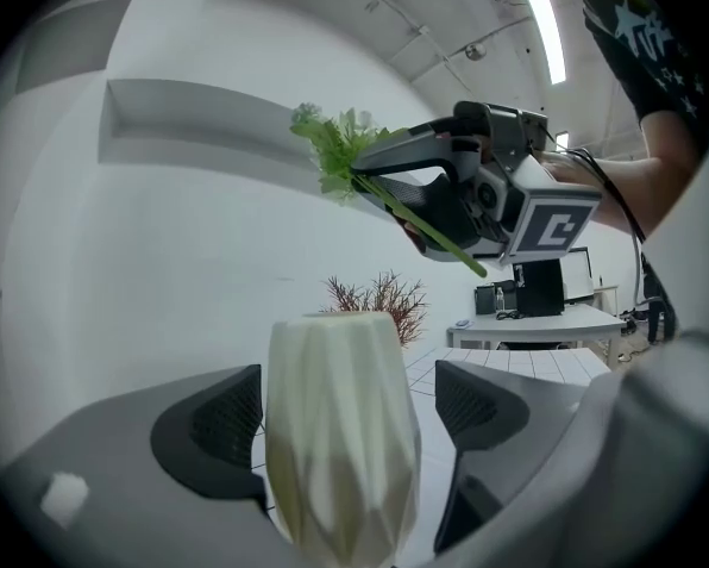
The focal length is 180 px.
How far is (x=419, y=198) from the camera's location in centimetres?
15.7

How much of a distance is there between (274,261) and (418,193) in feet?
1.330

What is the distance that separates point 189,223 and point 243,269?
0.177 metres

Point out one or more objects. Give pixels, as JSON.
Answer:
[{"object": "vase", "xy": [338, 443]}]

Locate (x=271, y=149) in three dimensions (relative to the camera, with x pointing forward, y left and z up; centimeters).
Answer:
(46.3, 26.5, 43.1)

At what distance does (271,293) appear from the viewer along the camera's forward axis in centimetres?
44.2

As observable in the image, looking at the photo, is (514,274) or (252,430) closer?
(252,430)

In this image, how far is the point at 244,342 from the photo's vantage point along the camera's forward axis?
15.09 inches

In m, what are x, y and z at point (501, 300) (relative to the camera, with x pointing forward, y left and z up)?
(1.443, -1.408, -0.165)

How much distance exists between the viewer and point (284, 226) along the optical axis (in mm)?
483

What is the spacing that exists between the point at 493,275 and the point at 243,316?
2837mm

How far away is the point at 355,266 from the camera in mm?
632

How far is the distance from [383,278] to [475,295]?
1.316 m

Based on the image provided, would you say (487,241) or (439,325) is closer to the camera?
(487,241)

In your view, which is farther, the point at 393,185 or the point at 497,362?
the point at 497,362

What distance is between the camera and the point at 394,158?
126 mm

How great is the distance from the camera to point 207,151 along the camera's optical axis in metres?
0.342

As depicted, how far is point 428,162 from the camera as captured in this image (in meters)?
0.123
